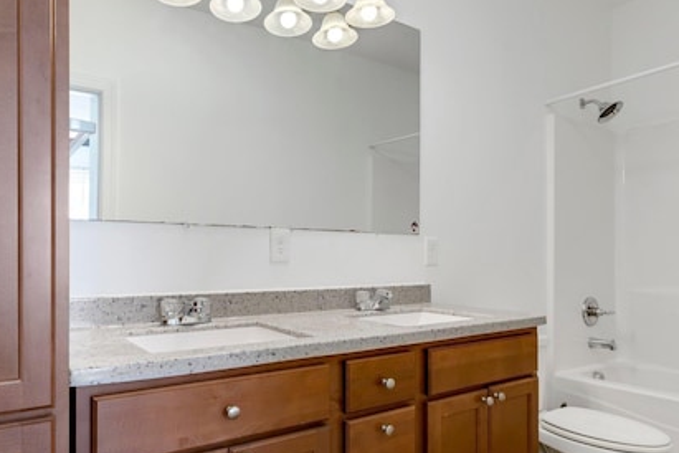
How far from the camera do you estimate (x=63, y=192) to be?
0.89 metres

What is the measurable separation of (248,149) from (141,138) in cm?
37

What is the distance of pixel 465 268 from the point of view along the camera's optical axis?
7.85 ft

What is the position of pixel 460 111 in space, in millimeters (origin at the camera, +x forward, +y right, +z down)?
(2410, 538, -515)

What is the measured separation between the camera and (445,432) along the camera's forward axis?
1.52 m

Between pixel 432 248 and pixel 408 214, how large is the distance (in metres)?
0.20

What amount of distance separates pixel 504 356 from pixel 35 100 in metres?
1.55

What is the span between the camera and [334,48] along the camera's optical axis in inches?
78.9

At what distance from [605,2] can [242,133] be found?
2698mm

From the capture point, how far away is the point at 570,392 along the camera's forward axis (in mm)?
2678

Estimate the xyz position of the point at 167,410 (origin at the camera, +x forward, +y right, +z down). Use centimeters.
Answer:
(98, -35, 37)

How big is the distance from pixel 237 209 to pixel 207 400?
0.80m

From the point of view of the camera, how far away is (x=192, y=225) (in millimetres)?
1617

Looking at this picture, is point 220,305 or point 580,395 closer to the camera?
point 220,305

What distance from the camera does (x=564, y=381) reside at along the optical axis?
8.81 ft

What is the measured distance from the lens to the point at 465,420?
1.58m

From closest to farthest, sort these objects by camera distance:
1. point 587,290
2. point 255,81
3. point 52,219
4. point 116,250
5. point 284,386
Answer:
point 52,219 → point 284,386 → point 116,250 → point 255,81 → point 587,290

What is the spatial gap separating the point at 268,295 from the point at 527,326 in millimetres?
920

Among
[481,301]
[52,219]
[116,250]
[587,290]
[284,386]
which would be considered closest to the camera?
[52,219]

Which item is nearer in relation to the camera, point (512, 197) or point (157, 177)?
point (157, 177)

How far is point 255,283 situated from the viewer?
1732 millimetres

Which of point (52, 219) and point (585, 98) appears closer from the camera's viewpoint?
point (52, 219)

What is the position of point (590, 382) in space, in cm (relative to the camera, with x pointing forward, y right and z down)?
(265, 126, 80)
